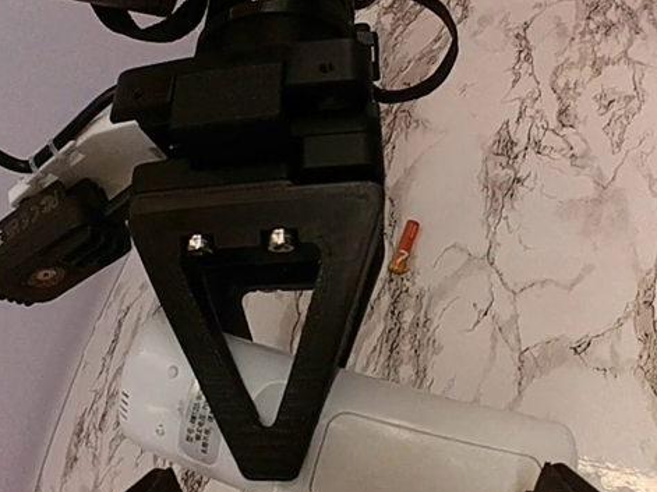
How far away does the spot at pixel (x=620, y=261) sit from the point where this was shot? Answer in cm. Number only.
25.6
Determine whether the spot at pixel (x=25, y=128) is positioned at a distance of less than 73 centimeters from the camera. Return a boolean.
true
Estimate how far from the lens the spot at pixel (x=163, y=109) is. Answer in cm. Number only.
11.2
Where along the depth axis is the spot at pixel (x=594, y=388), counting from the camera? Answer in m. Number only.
0.230
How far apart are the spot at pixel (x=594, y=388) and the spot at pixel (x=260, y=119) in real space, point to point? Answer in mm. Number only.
235
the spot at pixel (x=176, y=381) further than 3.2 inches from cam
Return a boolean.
true
